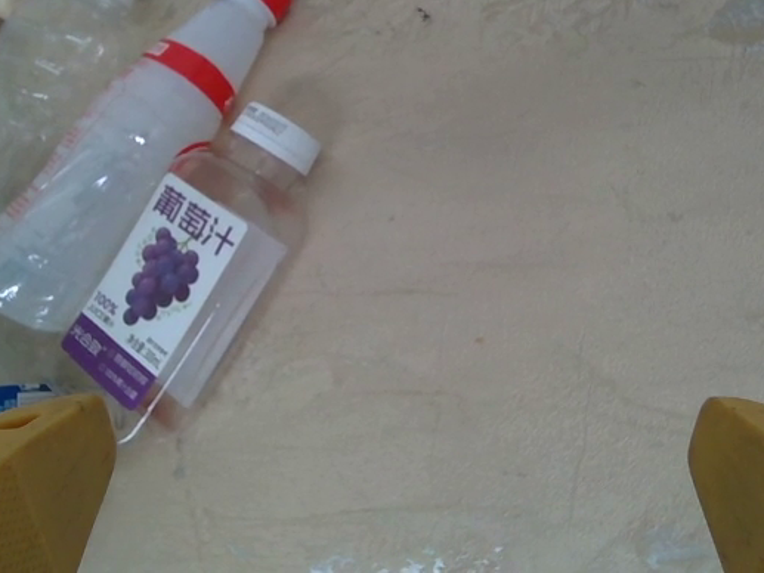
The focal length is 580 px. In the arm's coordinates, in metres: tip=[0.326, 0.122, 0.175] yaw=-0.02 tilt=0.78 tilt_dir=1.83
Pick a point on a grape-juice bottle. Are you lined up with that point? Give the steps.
Grape-juice bottle: at (186, 293)
Spot straight below the gripper: (504, 397)
Gap right in the picture ≈ -0.129 m
Gap up in the picture ≈ 0.042 m
Picture right, in the arm's axes = (cos(yaw), sin(yaw)) = (cos(-0.02), sin(-0.02)) = (1.000, -0.020)
Picture up, in the arm's axes = (-sin(yaw), cos(yaw)) = (0.020, 1.000)
Move = gap right × picture right + gap up × picture up = -0.129 × (1.000, -0.020) + 0.042 × (0.020, 1.000) = (-0.128, 0.045) m
Target = tip + move = (0.326, 0.122) + (-0.128, 0.045) = (0.198, 0.167) m
Length of the move = √((-0.128)² + 0.045²) = 0.136 m
Lined up (within 0.02 m)? 0.136 ≥ 0.02, so no
